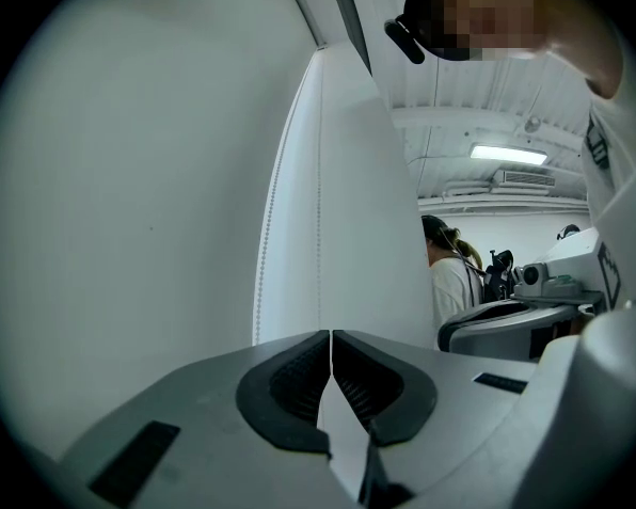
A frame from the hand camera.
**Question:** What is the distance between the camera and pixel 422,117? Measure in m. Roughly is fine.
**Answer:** 0.92 m.

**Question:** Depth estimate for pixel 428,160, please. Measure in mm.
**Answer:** 1448 mm.

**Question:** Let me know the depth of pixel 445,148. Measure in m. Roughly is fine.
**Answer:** 1.24 m.

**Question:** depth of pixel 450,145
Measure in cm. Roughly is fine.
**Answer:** 118 cm.

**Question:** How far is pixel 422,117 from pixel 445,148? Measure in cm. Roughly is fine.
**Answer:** 61 cm.

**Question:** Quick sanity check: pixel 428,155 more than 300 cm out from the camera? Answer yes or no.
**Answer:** No.

